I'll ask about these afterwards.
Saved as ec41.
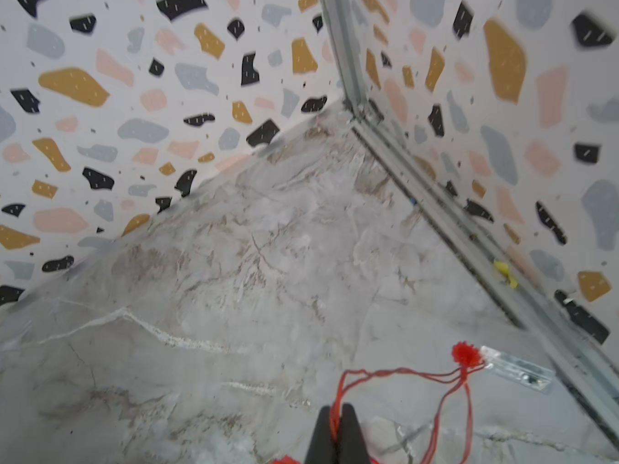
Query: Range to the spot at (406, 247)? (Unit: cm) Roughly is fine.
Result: 36 centimetres
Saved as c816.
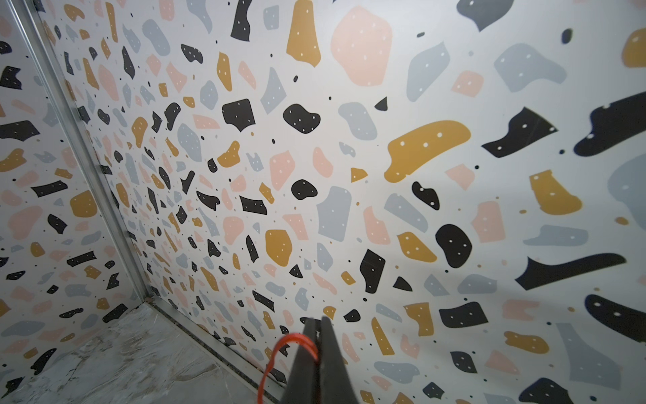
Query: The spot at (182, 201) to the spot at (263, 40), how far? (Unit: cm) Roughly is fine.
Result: 34 centimetres
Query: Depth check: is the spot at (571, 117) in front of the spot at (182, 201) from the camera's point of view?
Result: yes
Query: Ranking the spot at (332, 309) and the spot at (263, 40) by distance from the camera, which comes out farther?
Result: the spot at (332, 309)
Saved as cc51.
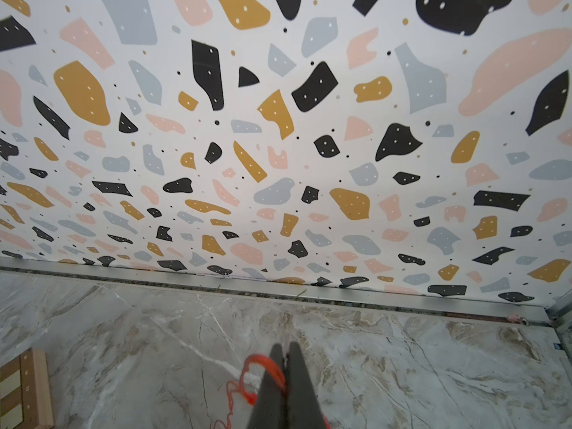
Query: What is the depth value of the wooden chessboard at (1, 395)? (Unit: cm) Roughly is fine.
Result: 38 centimetres
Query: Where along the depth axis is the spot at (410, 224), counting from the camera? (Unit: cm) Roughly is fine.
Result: 34 centimetres
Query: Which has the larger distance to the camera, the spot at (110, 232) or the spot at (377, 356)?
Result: the spot at (110, 232)
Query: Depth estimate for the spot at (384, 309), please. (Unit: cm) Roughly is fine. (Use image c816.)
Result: 29 centimetres
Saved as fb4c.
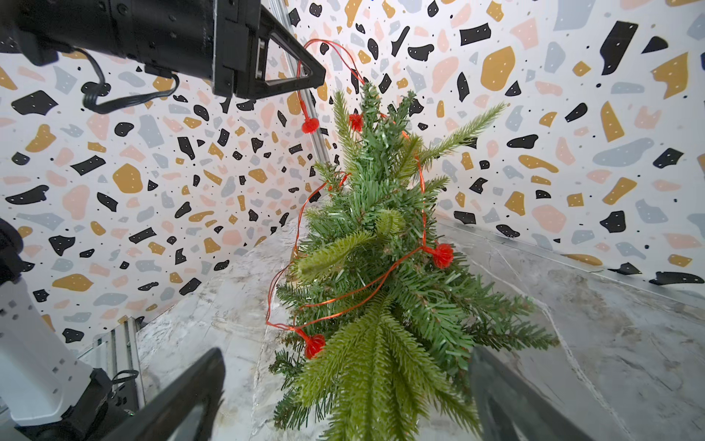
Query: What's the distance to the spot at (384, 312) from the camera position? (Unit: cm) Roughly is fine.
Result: 21 centimetres
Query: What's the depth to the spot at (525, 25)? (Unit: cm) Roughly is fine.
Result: 39 centimetres
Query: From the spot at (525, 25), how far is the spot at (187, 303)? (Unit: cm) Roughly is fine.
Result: 91 centimetres
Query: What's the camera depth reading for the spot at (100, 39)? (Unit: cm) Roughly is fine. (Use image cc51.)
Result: 23 centimetres
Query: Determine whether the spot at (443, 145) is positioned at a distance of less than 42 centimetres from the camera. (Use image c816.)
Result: yes
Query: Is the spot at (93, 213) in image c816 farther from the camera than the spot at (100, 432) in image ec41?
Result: yes
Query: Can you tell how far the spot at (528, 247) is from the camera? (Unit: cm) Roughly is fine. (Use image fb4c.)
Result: 55 centimetres
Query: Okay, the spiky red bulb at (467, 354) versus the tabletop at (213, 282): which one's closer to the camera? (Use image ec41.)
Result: the spiky red bulb
